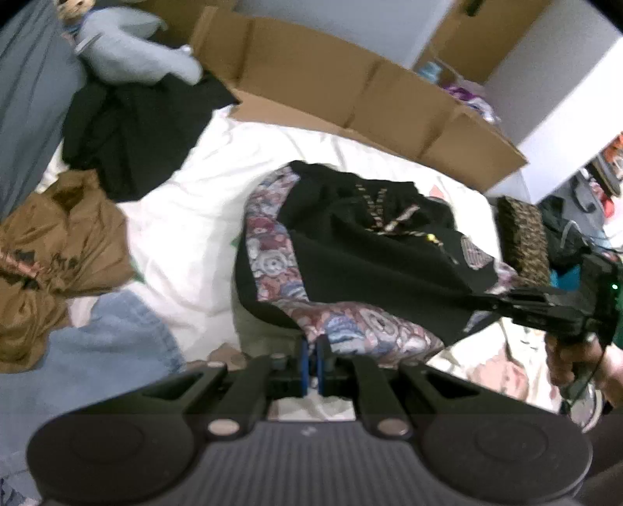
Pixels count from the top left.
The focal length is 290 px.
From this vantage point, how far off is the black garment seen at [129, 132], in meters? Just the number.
0.327

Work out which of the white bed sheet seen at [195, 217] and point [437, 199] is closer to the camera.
white bed sheet seen at [195, 217]

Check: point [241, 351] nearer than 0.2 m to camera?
no

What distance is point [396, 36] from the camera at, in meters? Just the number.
0.435

